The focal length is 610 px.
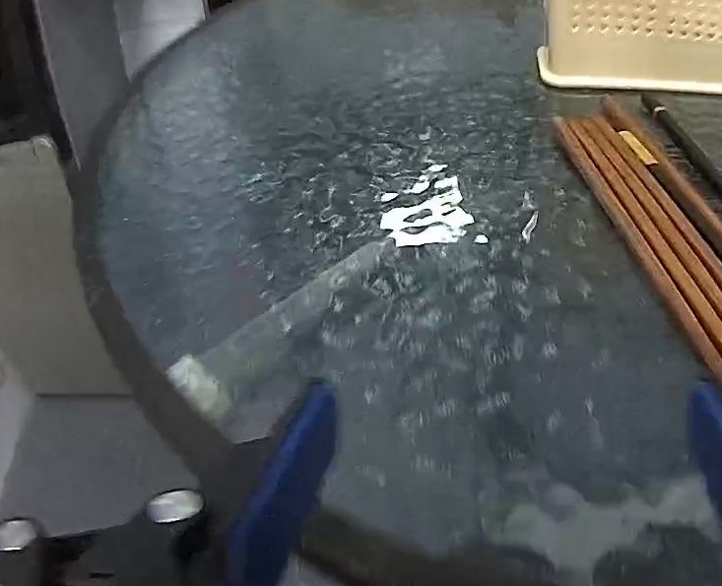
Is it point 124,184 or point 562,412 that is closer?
point 562,412

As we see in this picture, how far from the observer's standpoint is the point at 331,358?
202mm

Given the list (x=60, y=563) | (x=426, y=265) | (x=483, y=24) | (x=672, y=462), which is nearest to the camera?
(x=60, y=563)

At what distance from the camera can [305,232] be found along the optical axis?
254 mm

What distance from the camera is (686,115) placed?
0.959 feet

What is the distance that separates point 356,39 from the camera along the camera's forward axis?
418 mm

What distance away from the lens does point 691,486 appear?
14.6cm

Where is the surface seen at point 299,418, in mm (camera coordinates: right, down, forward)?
(-11, 22, 105)

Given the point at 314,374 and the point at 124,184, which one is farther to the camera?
the point at 124,184

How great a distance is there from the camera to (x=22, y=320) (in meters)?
0.970

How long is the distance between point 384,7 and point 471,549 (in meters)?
0.449

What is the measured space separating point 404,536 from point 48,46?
2.639 ft

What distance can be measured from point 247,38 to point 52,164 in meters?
0.471

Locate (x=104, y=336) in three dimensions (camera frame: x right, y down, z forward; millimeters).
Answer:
(-100, 18, 221)

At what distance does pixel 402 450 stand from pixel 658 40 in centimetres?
27.4

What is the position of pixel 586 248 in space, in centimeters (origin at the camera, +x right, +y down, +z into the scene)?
(8.7, -1.7, 22.4)

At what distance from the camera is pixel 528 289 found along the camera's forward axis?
0.213 m

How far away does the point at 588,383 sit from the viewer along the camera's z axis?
17.9cm

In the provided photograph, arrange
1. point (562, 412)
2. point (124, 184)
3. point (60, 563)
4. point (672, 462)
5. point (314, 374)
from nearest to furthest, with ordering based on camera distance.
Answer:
point (60, 563)
point (672, 462)
point (562, 412)
point (314, 374)
point (124, 184)

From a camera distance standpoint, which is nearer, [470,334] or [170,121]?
[470,334]

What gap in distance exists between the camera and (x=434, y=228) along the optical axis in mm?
245

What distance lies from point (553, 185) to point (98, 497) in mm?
982
